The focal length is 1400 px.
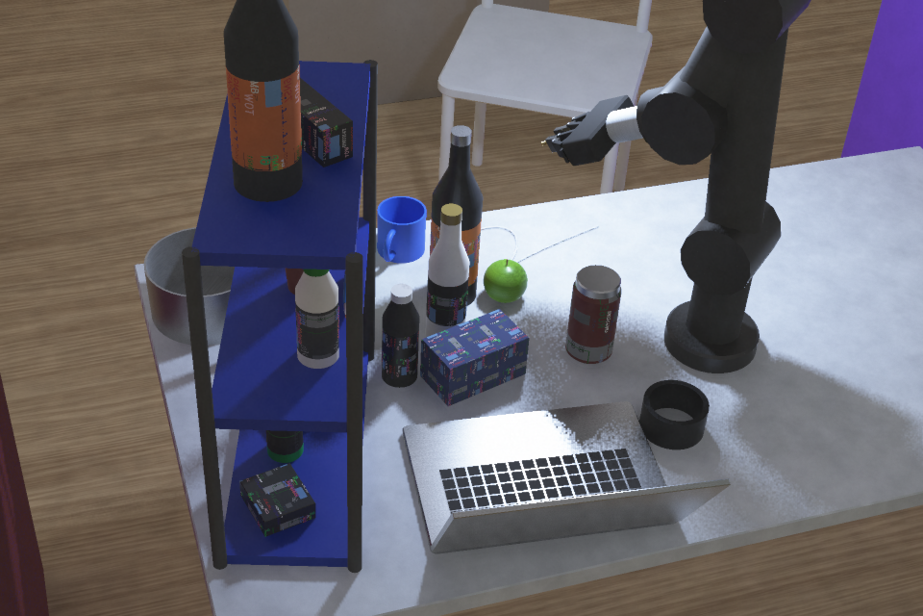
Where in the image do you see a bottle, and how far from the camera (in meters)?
[317,319], 1.631 meters

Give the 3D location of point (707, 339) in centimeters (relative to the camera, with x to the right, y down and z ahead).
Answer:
(36.5, 4.6, 208.7)

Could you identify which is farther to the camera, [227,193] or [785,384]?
[785,384]

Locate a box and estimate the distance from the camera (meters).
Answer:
(277, 500), 1.796 meters

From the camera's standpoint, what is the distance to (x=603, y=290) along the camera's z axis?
200.7 centimetres

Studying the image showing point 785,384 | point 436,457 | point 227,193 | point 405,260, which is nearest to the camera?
point 227,193

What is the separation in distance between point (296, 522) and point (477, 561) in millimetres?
237

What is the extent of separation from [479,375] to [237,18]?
0.757 m

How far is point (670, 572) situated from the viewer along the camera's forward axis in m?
2.674

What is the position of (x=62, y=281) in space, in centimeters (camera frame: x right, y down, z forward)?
(-92.4, -6.1, 325.4)

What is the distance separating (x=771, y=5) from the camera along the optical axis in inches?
67.79

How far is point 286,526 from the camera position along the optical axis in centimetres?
179.4

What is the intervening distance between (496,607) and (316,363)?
1063mm

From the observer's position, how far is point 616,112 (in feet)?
6.514

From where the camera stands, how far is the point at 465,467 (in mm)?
1904

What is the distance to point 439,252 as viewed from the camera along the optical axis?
2.016 m

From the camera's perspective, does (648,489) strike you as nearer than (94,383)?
Yes

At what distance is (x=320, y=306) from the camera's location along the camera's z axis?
1620mm

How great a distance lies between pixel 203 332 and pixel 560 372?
2.322 ft
